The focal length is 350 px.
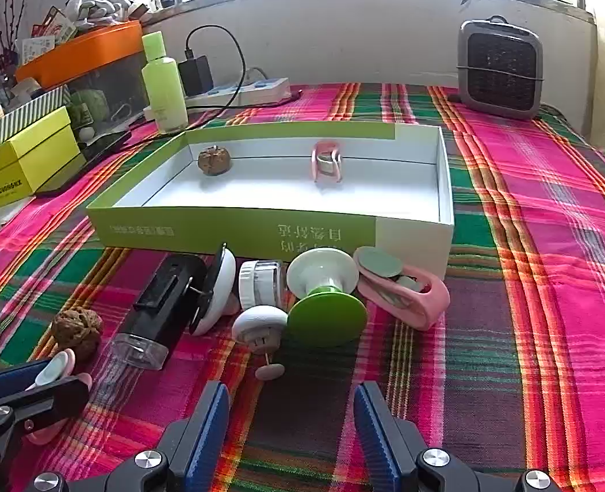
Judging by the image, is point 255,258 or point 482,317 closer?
point 482,317

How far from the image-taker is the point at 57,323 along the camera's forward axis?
5.91 inches

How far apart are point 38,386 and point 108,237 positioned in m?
0.139

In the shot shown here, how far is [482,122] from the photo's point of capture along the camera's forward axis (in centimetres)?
38.8

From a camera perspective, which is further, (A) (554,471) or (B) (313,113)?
(B) (313,113)

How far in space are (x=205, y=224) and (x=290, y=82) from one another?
580mm

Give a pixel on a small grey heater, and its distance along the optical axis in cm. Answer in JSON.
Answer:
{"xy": [501, 69], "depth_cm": 37.0}

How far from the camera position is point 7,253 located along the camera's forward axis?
0.285 m

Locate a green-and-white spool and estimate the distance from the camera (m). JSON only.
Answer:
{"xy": [325, 296], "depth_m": 0.136}

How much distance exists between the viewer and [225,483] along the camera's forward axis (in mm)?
107

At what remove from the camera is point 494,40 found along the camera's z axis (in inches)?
13.91

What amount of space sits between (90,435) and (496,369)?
0.188 m

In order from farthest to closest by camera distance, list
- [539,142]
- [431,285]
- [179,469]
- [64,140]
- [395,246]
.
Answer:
[64,140] → [539,142] → [395,246] → [431,285] → [179,469]

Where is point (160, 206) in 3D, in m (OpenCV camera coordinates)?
(-0.085, -0.026, 0.202)

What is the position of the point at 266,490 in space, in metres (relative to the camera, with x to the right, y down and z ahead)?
(-0.012, 0.086, 0.104)

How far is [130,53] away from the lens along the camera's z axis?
0.595 metres

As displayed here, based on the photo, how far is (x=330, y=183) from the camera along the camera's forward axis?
0.273 metres

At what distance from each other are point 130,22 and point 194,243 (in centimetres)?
65.6

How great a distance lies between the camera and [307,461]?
0.112 metres
